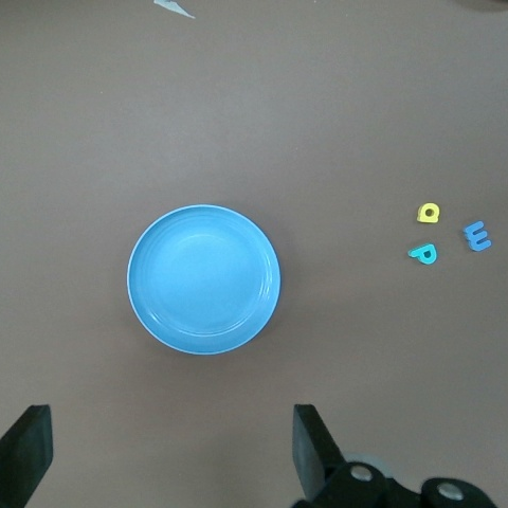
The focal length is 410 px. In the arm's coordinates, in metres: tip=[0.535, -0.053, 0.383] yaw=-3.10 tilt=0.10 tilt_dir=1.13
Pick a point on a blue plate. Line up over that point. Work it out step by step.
Blue plate: at (204, 279)
Spot straight below the gripper: (205, 253)
Error right in the image ≈ -0.001 m
Error up in the image ≈ -0.036 m
Image right, in the arm's axes = (cos(yaw), sin(yaw)) = (cos(-3.10), sin(-3.10)) = (-0.999, -0.042)
Image up, in the arm's axes = (-sin(yaw), cos(yaw)) = (0.042, -0.999)
Move = error right × image right + error up × image up = -0.001 × (-0.999, -0.042) + (-0.036) × (0.042, -0.999) = (-0.001, 0.036) m
New position = tip + move = (0.535, -0.053) + (-0.001, 0.036) = (0.534, -0.017) m
Length of the move = √((-0.001)² + 0.036²) = 0.036 m
Lined up before moving (within 0.02 m)? 0.036 ≥ 0.02, so no
